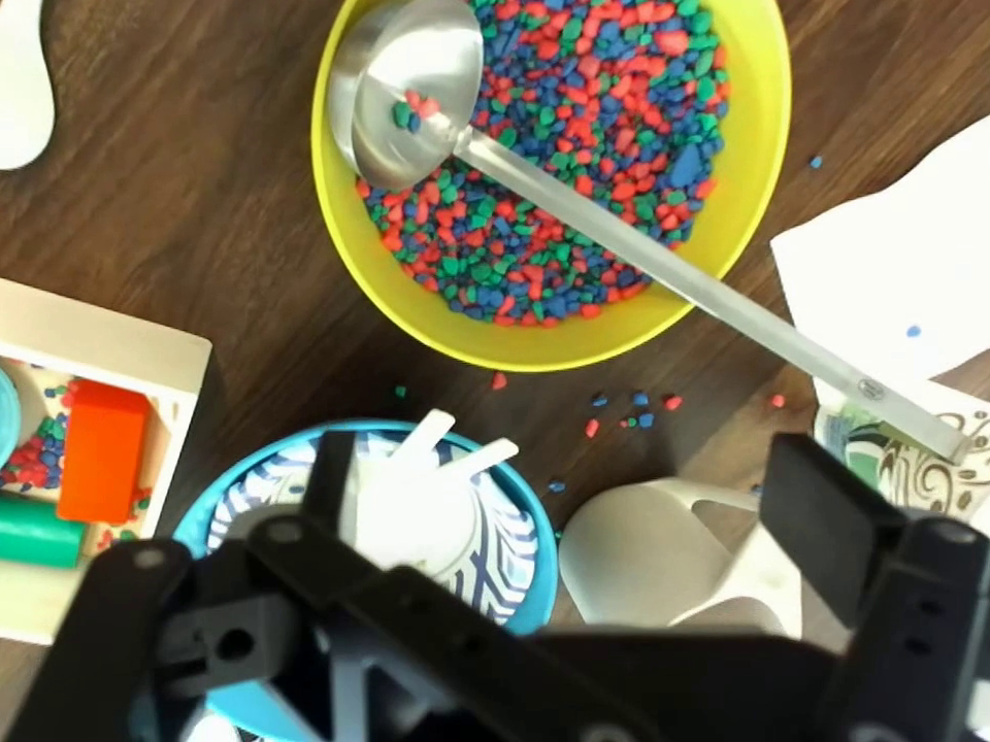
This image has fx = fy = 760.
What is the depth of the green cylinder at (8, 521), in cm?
33.2
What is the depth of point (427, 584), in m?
0.094
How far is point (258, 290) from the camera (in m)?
0.337
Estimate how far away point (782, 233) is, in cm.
36.8
